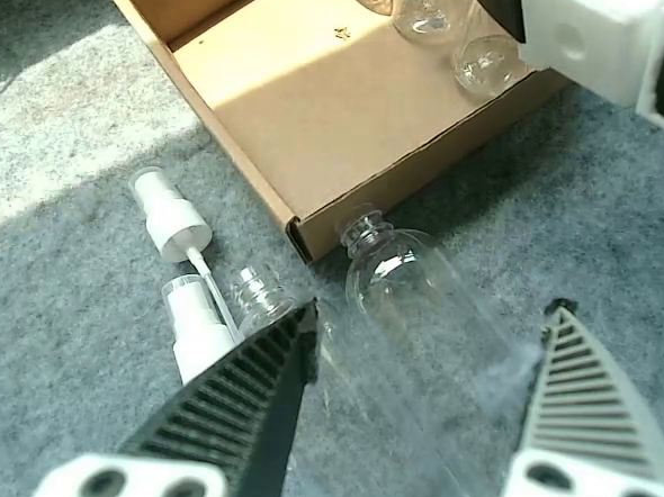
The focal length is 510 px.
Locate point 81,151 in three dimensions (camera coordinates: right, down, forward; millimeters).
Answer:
(-123, -48, 251)

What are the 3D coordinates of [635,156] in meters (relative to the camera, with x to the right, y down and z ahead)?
(0.124, -0.038, 0.208)

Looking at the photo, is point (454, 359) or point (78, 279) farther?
point (78, 279)

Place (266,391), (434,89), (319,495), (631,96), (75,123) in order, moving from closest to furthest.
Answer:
(266,391)
(631,96)
(319,495)
(434,89)
(75,123)

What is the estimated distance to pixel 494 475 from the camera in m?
0.176

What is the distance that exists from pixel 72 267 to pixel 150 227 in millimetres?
46

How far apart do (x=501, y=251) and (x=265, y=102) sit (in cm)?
12.9

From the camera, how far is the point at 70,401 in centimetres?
20.7

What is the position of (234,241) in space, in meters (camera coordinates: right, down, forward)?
(-0.042, -0.003, 0.221)

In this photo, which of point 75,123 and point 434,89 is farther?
point 75,123

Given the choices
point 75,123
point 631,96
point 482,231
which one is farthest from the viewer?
point 75,123

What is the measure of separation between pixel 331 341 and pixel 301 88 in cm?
12.3

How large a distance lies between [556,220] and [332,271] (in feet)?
0.302

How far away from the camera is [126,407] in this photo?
0.202m

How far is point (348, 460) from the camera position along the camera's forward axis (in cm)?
18.4

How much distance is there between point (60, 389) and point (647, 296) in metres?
0.232

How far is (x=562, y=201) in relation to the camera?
206mm

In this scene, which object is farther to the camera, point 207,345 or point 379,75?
point 379,75

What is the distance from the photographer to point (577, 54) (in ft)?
0.410

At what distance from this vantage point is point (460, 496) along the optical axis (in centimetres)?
17.5

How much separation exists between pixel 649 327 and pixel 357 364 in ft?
0.352

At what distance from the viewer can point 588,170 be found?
8.23 inches

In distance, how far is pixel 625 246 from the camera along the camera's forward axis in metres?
0.196
